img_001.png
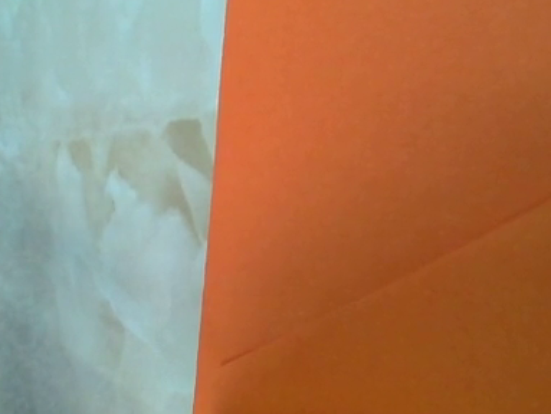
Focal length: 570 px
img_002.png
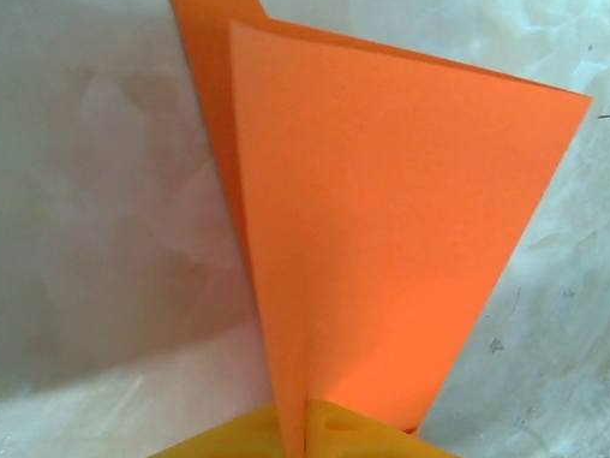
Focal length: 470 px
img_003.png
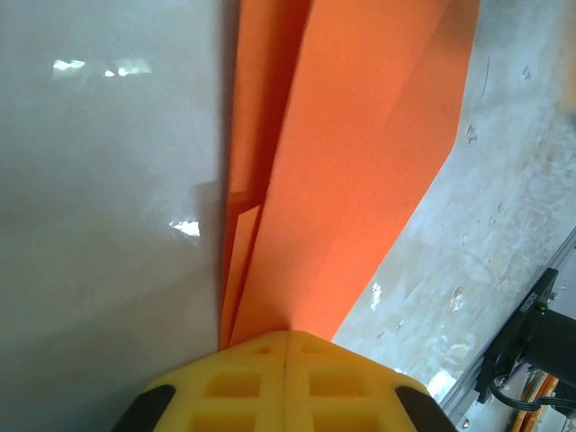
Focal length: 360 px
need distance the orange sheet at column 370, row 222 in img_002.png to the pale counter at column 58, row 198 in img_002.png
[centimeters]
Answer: 6.5 cm
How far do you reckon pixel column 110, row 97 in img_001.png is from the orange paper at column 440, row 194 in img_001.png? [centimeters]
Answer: 7.0 cm
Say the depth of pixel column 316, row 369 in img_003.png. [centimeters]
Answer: 7.0 cm
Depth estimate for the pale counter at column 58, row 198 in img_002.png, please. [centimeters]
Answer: 7.9 cm
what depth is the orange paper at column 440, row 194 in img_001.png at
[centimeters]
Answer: 6.3 cm
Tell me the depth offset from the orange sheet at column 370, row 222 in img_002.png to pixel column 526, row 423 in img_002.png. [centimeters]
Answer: 14.0 cm
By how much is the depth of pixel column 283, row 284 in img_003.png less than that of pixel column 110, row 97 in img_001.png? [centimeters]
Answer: 2.7 cm
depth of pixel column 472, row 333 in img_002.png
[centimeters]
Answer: 17.9 cm
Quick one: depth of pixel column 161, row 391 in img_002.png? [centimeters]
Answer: 10.5 cm
